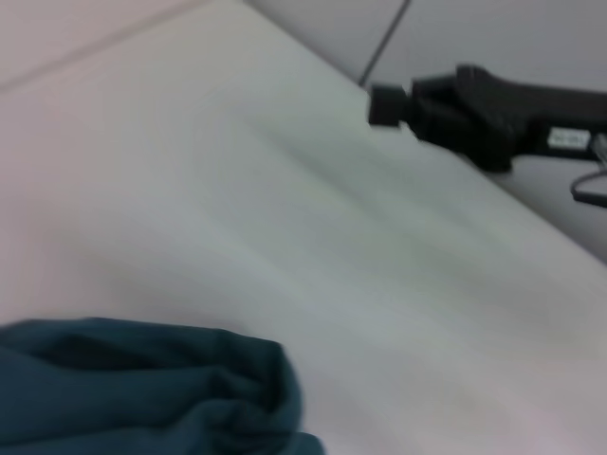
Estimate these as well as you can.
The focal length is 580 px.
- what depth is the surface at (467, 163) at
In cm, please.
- 61.7 cm
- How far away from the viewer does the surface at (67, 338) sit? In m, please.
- 0.326 m
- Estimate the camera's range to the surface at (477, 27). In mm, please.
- 519 mm
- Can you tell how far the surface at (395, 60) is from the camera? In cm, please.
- 57.6 cm
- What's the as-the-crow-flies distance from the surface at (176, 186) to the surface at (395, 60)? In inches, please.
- 10.7 in
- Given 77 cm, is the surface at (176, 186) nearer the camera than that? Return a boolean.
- True
